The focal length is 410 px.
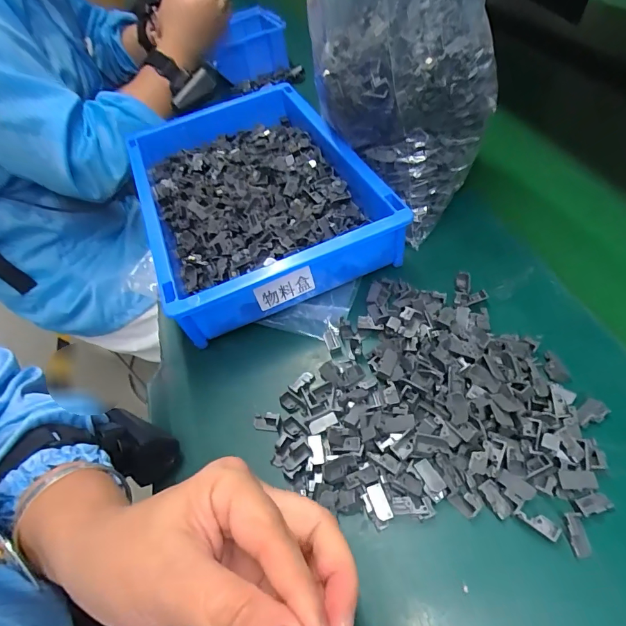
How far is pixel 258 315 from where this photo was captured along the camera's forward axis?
0.361 m

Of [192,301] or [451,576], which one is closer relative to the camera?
[451,576]

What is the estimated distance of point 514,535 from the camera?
9.60 inches

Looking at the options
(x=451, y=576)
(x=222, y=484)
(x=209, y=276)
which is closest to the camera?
(x=222, y=484)

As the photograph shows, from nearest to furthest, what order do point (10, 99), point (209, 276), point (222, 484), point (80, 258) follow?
point (222, 484), point (209, 276), point (10, 99), point (80, 258)

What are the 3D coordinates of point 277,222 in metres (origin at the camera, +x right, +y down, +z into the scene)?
(-0.033, -0.084, 0.384)

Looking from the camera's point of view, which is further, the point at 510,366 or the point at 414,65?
the point at 414,65

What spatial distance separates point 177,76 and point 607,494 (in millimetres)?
666

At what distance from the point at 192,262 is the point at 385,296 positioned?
178 mm

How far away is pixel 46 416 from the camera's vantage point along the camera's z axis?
0.266 m

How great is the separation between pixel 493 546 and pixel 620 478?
91 mm

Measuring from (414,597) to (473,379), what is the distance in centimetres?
14.0

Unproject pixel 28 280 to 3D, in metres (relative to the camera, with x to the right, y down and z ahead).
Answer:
(-0.473, -0.054, 0.681)

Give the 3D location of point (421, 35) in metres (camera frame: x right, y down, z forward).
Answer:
(0.087, -0.222, 0.328)

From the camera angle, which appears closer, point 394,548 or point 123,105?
point 394,548

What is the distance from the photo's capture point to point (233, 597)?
14.3cm

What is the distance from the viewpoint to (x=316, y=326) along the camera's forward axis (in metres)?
0.360

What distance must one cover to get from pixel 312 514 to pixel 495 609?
0.130 metres

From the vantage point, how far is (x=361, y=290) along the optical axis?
1.209 feet

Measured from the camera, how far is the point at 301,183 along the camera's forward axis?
40.7 centimetres

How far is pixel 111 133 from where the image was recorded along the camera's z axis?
53.4 cm

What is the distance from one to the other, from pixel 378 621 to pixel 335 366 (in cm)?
16.3

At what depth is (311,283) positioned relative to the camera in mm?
354
